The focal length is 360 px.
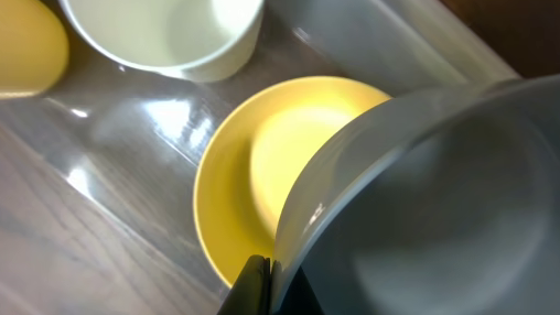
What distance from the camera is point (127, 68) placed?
21.2 centimetres

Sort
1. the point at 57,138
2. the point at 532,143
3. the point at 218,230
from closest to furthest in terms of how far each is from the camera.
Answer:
the point at 532,143 < the point at 218,230 < the point at 57,138

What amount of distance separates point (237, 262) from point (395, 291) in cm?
8.1

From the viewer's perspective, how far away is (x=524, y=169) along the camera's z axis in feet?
0.414

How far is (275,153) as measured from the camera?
21.6cm

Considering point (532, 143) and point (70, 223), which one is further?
point (70, 223)

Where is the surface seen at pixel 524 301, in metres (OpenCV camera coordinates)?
(0.089, 0.053, 0.133)

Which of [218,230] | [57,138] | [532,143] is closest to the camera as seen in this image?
[532,143]

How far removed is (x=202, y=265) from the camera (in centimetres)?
22.5

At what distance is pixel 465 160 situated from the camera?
125 millimetres

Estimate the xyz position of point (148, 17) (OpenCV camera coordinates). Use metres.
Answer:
(-0.068, -0.073, 0.182)

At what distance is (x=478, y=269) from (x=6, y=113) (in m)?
0.265

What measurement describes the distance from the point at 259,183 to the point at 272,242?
0.125ft

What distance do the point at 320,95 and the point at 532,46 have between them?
13.5 centimetres

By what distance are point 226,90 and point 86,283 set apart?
152 millimetres

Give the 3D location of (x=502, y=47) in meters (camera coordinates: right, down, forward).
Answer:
(0.134, -0.066, 0.217)

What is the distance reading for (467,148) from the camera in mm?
123

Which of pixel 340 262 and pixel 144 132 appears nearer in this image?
pixel 340 262

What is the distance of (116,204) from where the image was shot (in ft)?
0.722

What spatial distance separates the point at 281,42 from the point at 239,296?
17.4cm

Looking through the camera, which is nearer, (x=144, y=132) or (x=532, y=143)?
(x=532, y=143)

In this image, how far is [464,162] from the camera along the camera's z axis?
12.5 cm

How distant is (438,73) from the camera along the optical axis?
0.218m
